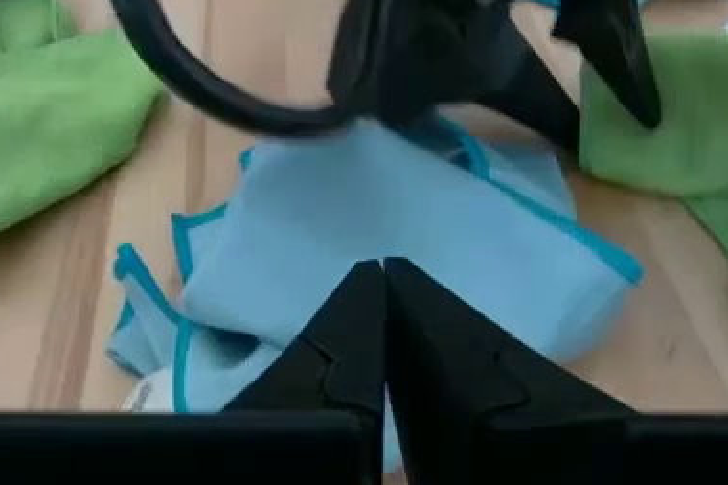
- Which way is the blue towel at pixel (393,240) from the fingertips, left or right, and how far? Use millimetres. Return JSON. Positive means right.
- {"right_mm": 16}
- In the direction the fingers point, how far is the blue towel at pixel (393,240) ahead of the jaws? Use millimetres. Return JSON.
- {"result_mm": 103}
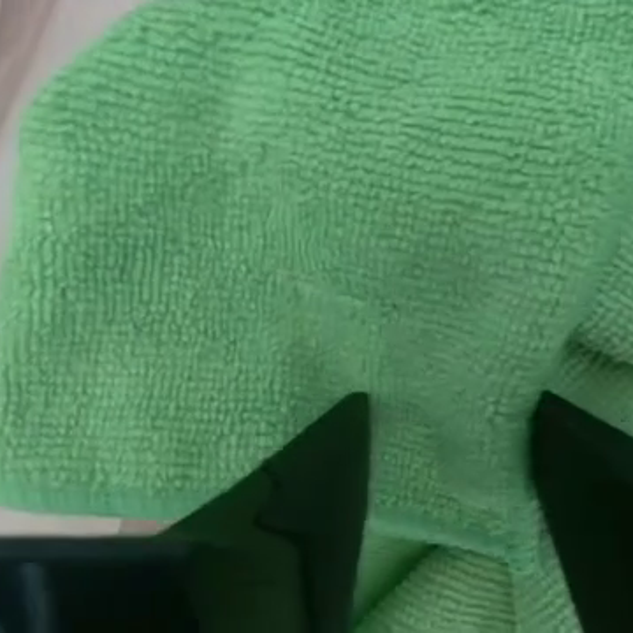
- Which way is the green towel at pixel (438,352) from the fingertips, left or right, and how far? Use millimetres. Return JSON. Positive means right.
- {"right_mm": -4}
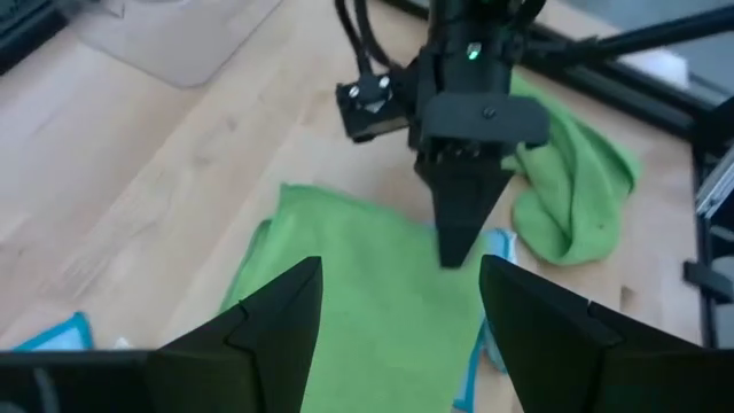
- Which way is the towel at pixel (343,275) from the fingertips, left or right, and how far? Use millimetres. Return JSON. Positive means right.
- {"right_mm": -31}
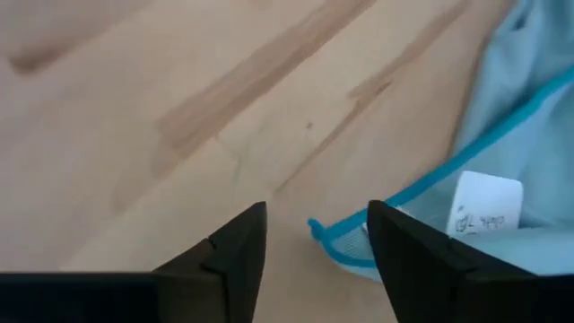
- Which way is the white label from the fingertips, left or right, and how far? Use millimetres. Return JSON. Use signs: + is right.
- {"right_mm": 92}
